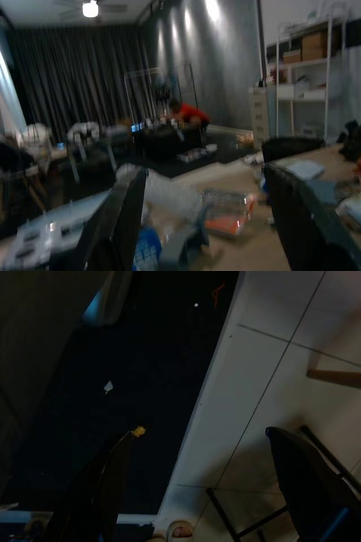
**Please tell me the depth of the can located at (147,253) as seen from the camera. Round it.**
~33 centimeters.

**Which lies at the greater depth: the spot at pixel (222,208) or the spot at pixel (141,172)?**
The spot at pixel (222,208).

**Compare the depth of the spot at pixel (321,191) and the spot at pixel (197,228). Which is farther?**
The spot at pixel (321,191).

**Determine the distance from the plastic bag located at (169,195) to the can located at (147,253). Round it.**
~9 centimeters.

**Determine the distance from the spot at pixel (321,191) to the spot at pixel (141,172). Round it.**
~42 centimeters.

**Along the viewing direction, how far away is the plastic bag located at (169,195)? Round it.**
~39 centimeters.

